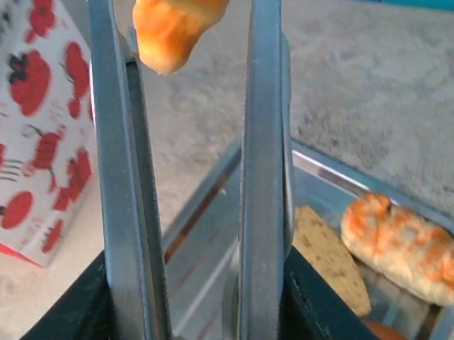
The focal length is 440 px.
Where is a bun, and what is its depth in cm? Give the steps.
Position in the image: (410, 249)
Endpoints: (389, 278), (424, 219)
Span in the image = √((424 − 389)² + (278 − 219)²) = 69 px
Physical span ≈ 6.0 cm
Depth = focal length × physical span ÷ span in the image = 440 × 6.0 ÷ 69 = 38.3 cm
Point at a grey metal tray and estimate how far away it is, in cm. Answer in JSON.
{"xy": [198, 243], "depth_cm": 45.0}
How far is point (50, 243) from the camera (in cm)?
45.8
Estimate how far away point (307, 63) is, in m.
0.55
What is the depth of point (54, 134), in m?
0.41
